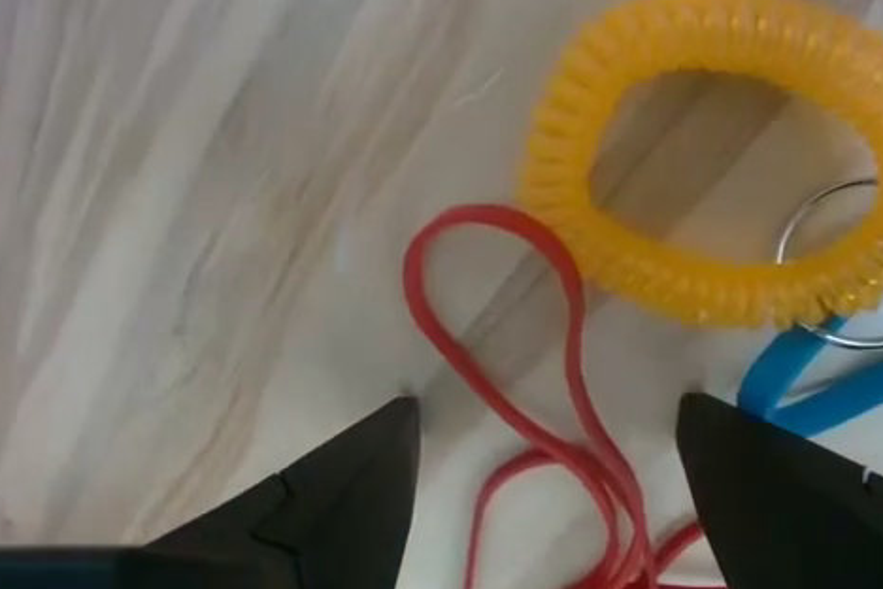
For the TCP to aim directly at the coil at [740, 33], the required in-plane correction is two centimetres to the right and six centimetres up.
